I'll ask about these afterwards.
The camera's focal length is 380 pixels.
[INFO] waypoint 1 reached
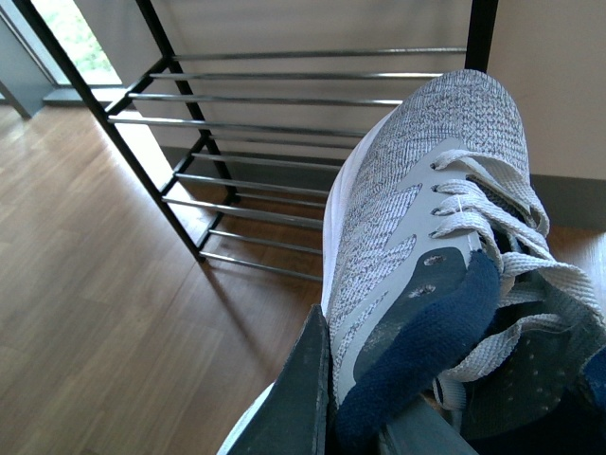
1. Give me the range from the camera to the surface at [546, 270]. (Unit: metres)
approx. 0.094 m
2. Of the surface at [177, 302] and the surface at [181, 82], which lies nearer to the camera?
the surface at [181, 82]
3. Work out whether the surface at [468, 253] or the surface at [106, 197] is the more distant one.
the surface at [106, 197]
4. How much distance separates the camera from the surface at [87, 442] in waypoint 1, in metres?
approx. 0.665 m
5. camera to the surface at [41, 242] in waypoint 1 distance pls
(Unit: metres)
approx. 1.053 m
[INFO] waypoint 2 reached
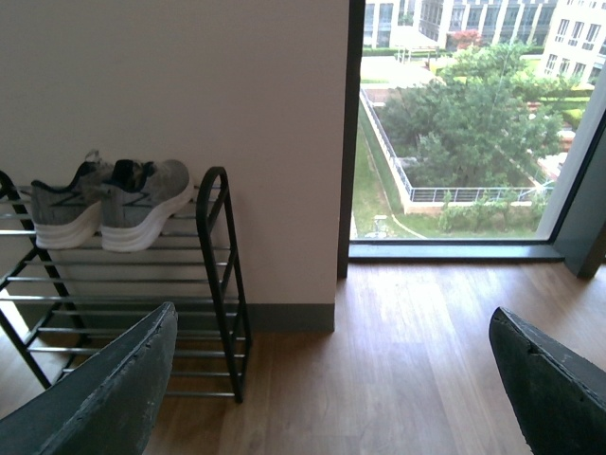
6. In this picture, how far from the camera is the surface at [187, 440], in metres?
approx. 0.819 m
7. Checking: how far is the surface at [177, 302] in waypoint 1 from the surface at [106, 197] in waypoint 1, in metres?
approx. 0.515 m
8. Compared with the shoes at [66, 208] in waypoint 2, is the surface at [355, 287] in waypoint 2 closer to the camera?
no
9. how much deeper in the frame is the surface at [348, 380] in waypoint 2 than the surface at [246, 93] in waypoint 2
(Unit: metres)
approx. 0.326 m
